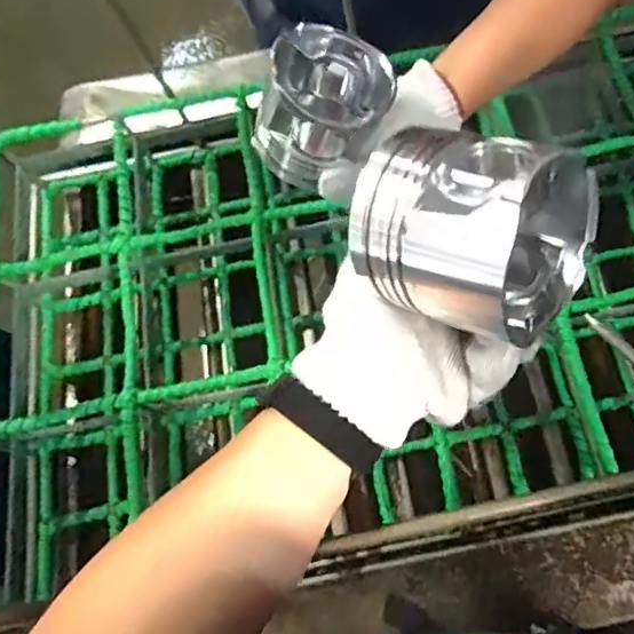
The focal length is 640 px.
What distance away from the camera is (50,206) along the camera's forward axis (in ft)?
2.69

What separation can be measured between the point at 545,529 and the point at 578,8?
1.453ft

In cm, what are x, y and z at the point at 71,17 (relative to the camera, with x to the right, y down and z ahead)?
(-71.0, -89.2, 203.8)

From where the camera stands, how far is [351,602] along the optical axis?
55.8 cm

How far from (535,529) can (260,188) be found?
41.1 centimetres

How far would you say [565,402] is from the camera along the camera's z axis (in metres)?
0.61

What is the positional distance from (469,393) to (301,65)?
299 mm

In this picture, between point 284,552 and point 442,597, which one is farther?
point 442,597

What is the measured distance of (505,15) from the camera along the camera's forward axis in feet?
1.64

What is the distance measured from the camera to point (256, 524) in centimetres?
33.2

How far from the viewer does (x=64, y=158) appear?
0.80 meters

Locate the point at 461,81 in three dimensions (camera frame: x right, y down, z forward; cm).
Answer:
(12.2, -19.6, 51.8)

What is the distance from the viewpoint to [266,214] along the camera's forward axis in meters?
0.63

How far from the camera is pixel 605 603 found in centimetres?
52.2

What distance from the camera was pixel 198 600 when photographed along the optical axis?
1.044 ft

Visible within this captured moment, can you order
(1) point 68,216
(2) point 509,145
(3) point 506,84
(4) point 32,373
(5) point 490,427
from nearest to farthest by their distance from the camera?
1. (2) point 509,145
2. (3) point 506,84
3. (5) point 490,427
4. (4) point 32,373
5. (1) point 68,216

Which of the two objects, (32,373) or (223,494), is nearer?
(223,494)

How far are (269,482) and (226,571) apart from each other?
4.5 cm

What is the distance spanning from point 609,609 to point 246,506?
372 mm

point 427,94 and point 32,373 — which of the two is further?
point 32,373

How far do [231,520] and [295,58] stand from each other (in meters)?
0.34

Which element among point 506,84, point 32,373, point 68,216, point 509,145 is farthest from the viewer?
point 68,216

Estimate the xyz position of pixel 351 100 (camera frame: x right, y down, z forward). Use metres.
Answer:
(0.031, -0.176, 0.519)
